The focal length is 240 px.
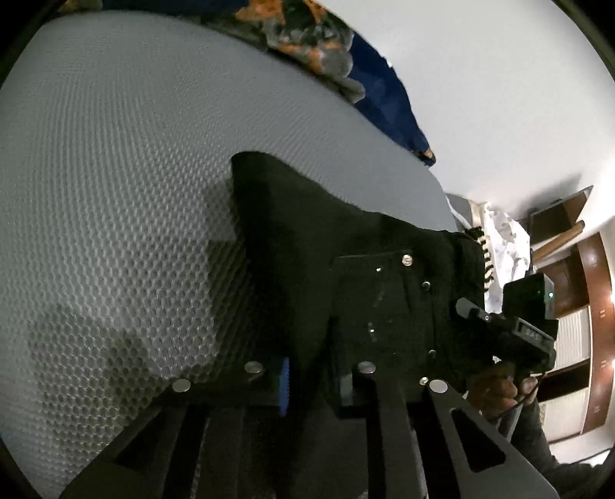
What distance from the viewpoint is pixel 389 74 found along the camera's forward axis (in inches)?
13.82

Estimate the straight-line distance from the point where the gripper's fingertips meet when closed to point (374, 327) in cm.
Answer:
4.8

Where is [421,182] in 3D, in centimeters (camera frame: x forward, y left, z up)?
(49.8, -27.3, 19.0)

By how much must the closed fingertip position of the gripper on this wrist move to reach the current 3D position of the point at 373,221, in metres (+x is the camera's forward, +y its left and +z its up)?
(0.040, -0.050, 0.065)

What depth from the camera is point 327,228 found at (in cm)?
14.4

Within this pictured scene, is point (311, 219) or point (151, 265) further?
point (311, 219)

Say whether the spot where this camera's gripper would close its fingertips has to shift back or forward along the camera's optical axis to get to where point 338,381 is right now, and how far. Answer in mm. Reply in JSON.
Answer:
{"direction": "back", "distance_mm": 52}

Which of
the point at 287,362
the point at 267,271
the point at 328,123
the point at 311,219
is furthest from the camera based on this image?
the point at 328,123

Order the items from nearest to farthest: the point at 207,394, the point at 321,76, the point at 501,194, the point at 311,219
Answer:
the point at 207,394 → the point at 311,219 → the point at 321,76 → the point at 501,194

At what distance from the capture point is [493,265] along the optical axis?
2.958 ft

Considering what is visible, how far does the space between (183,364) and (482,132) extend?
35.56 inches

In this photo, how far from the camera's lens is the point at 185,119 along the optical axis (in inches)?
5.33

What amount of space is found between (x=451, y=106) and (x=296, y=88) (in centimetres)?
49.6

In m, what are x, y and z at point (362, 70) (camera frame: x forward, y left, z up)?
(0.318, -0.100, 0.349)

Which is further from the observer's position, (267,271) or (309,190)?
(309,190)

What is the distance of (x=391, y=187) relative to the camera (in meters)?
0.340

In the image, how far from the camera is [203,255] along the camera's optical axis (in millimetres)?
116

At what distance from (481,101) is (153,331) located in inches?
32.29

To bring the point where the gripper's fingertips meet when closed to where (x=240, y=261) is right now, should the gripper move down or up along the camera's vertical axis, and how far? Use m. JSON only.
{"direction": "up", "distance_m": 0.035}

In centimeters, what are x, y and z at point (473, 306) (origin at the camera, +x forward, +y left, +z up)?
(17.8, -15.4, -4.1)

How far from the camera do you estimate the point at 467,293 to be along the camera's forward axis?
0.188 meters

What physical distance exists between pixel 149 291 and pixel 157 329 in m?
0.018

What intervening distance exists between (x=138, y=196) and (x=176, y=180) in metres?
0.026

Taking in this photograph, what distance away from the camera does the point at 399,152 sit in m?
0.478

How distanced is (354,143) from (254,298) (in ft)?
0.934

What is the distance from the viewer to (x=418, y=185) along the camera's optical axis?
1.509ft
